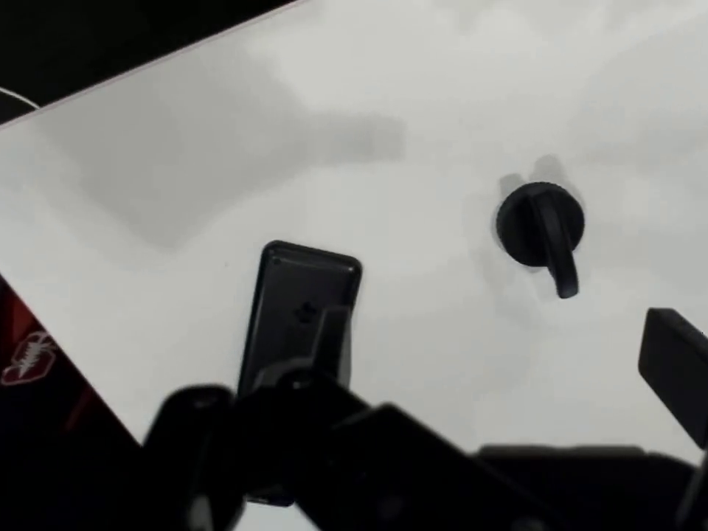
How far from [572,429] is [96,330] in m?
0.481

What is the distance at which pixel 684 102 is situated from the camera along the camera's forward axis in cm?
40.9

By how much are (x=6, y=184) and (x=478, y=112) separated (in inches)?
14.43

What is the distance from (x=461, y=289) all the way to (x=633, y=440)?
0.285 m

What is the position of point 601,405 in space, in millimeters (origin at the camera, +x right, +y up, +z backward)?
(259, -147, -549)

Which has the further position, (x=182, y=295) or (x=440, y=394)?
(x=440, y=394)

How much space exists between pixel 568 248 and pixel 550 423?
0.242 m

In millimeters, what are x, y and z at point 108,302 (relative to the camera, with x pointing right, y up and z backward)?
(-210, -32, -482)

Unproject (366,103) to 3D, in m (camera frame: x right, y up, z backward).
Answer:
(0.010, 0.122, -0.409)

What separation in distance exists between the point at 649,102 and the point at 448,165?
164 mm

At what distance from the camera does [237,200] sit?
44.2cm

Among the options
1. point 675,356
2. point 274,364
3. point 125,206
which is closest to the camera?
point 675,356

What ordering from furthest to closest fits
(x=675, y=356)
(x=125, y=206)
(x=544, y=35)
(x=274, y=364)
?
(x=274, y=364) → (x=125, y=206) → (x=544, y=35) → (x=675, y=356)

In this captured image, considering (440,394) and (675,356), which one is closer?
(675,356)

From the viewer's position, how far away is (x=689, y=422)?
5.05 inches

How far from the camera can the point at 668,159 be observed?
0.430m

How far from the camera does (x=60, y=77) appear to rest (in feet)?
3.852

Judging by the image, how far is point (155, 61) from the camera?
1.300ft

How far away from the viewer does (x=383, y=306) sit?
488 mm

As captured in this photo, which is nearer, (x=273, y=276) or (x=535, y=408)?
(x=273, y=276)

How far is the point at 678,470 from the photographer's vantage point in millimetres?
87

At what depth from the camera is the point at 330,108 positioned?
410mm

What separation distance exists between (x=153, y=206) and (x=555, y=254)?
0.318 m
